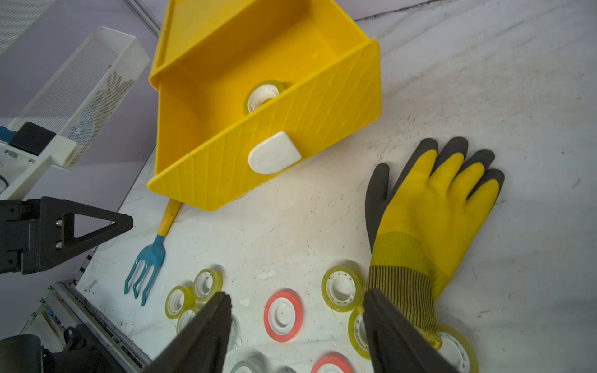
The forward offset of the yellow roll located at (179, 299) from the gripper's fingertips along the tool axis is 16.8cm.
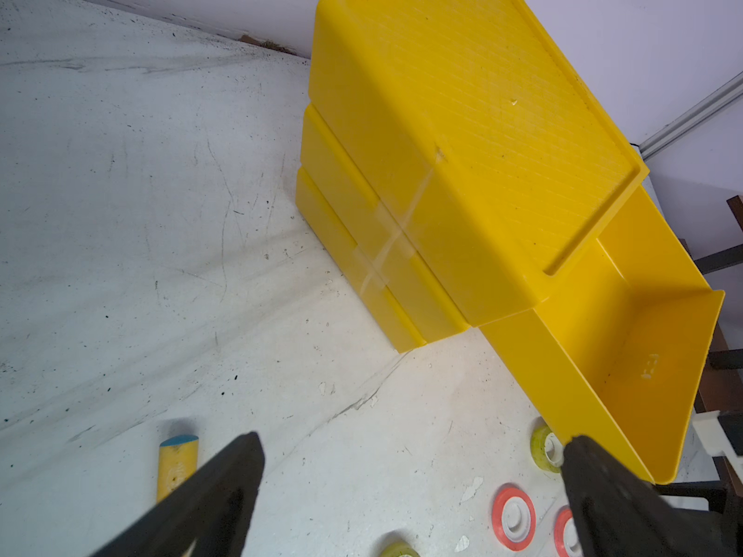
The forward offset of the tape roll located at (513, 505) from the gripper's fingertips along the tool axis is 14.6cm.
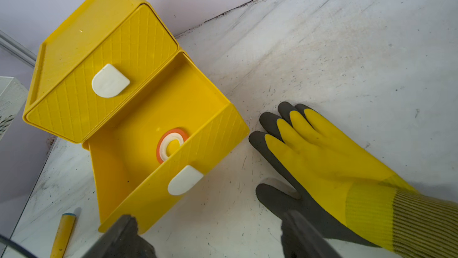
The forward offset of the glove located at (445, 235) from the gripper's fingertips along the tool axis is 4.2cm.
